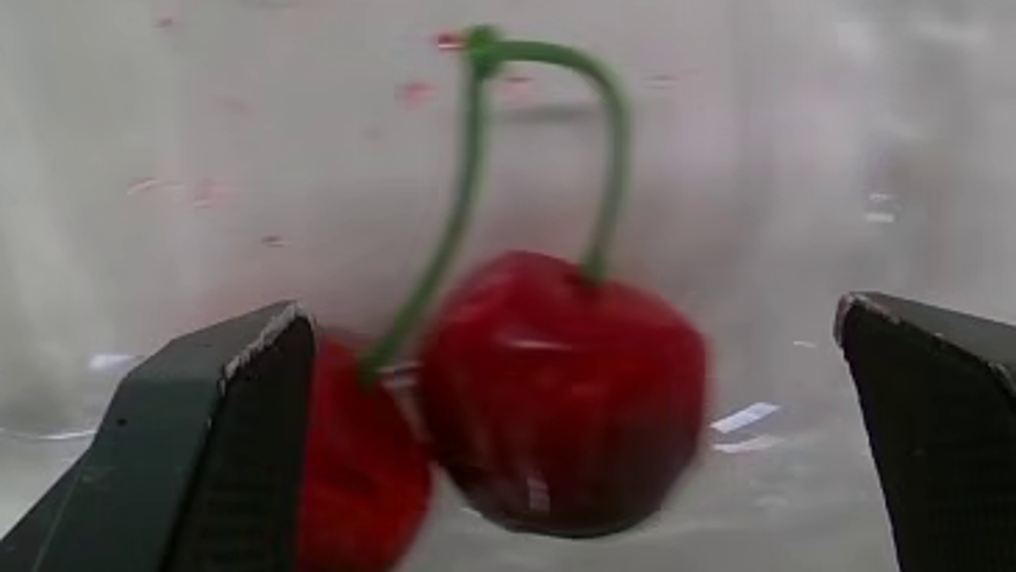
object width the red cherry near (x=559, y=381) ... 3 centimetres
